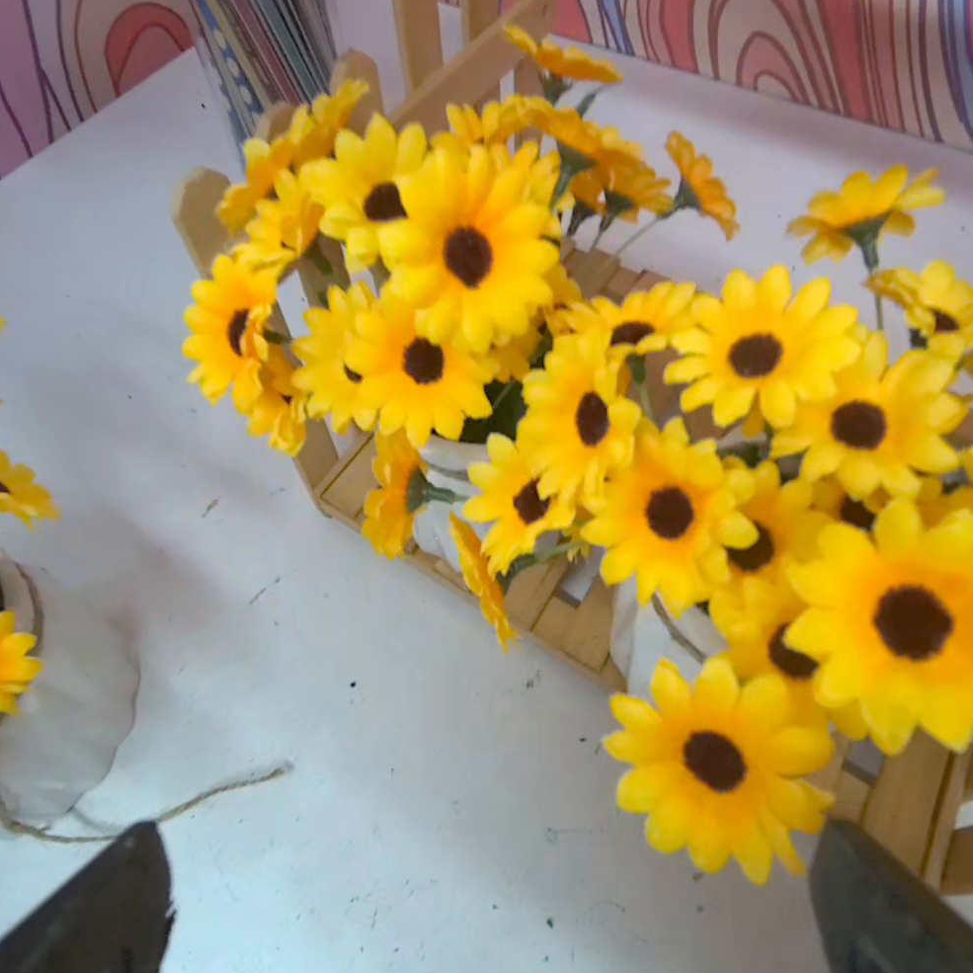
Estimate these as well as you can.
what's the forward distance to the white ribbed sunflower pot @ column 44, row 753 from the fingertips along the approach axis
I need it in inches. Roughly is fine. 4 inches
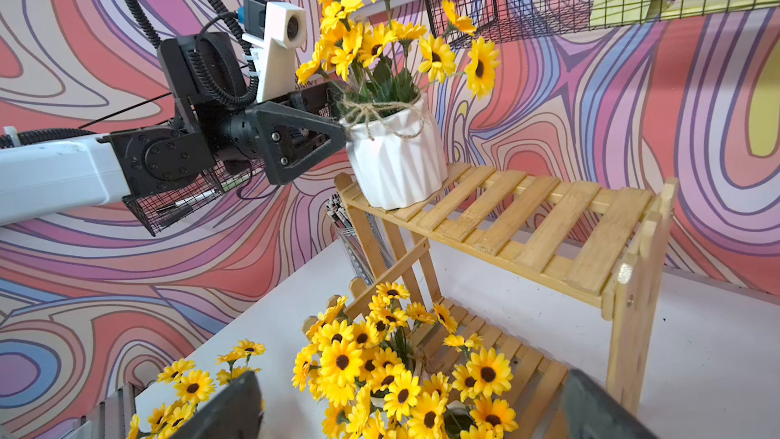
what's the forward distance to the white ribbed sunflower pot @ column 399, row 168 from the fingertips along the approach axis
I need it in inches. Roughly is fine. 8 inches
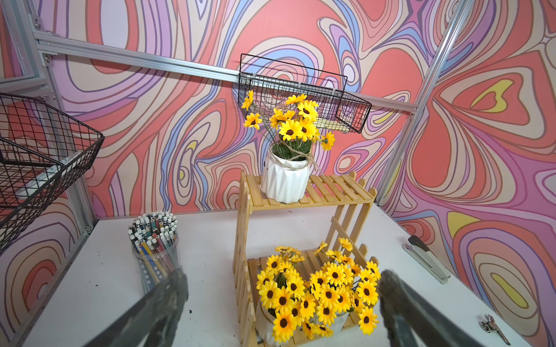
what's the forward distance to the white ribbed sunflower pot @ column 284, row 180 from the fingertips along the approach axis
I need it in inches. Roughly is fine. 9 inches
